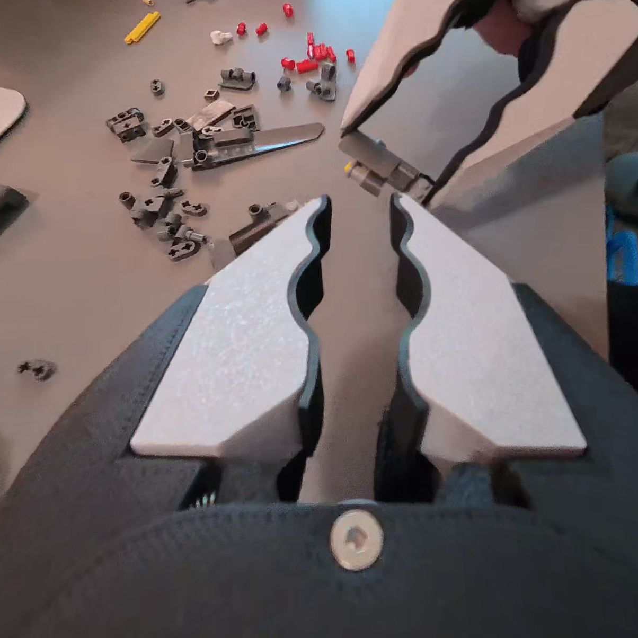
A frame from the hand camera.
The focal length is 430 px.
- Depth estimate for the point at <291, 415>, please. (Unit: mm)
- About 74 mm
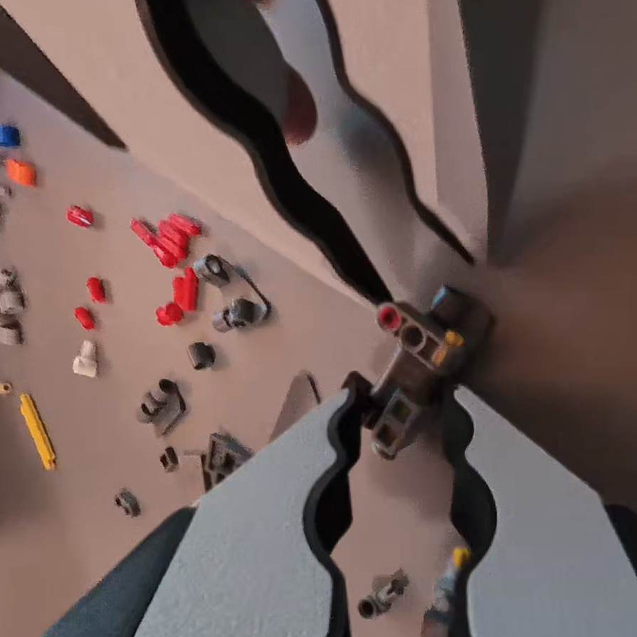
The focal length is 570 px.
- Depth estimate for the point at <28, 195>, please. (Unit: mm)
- About 321 mm
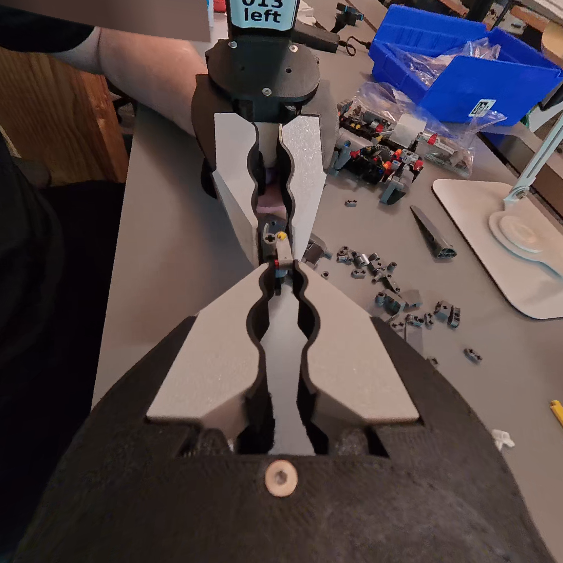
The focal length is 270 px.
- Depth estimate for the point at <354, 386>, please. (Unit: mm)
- About 70 mm
